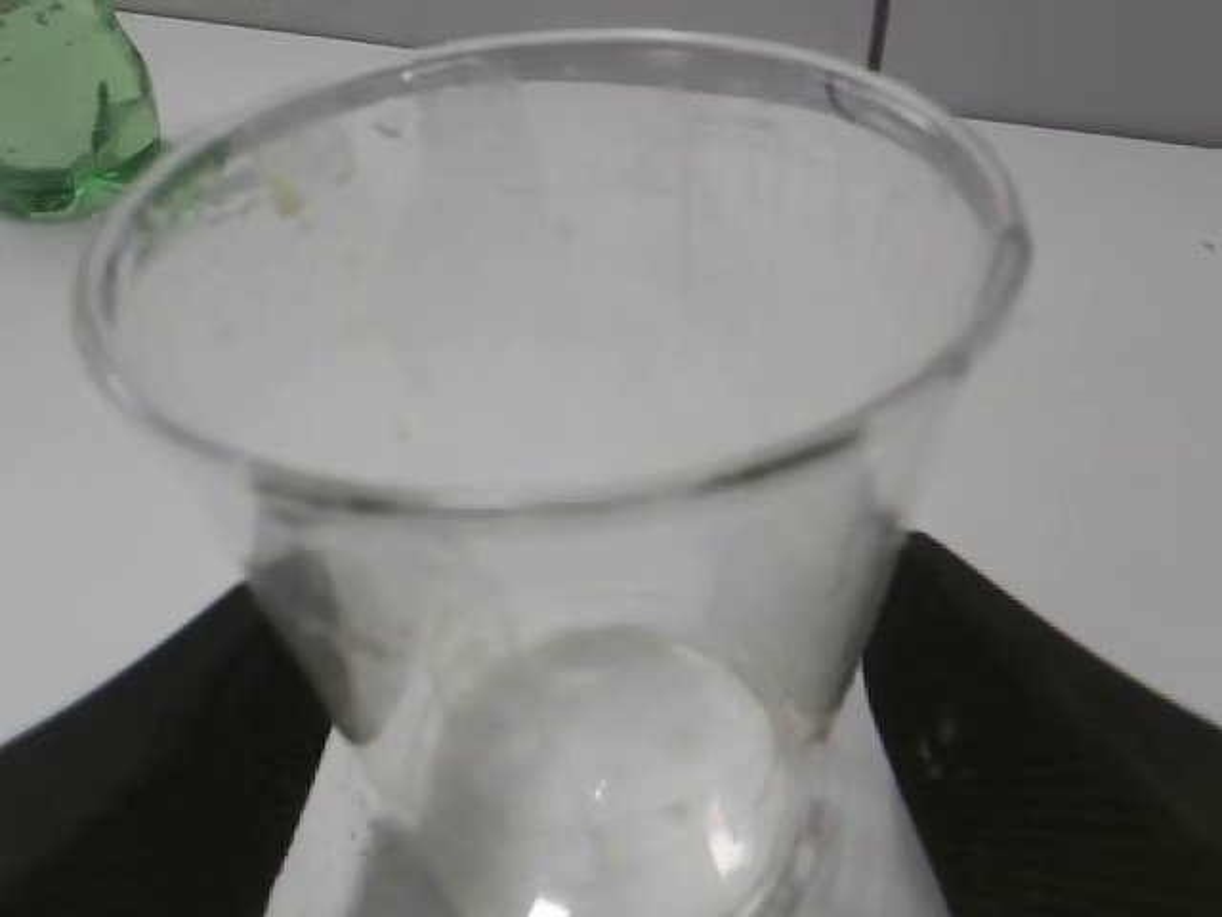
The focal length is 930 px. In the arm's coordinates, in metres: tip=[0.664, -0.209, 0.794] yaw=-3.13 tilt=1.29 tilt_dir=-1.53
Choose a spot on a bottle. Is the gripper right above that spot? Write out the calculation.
Bottle: at (79, 109)
Where the gripper would land: (621, 735)
Error right in the image ≈ -0.147 m
Error up in the image ≈ 0.189 m
Image right, in the arm's axes = (cos(yaw), sin(yaw)) = (cos(-3.13), sin(-3.13)) = (-1.000, -0.012)
Image up, in the arm's axes = (-sin(yaw), cos(yaw)) = (0.012, -1.000)
Move = error right × image right + error up × image up = -0.147 × (-1.000, -0.012) + 0.189 × (0.012, -1.000) = (0.149, -0.187) m
New position = tip + move = (0.664, -0.209) + (0.149, -0.187) = (0.813, -0.396) m
Distance to move = √(0.149² + (-0.187)²) = 0.239 m
Lined up (within 0.02 m)? 0.239 ≥ 0.02, so no
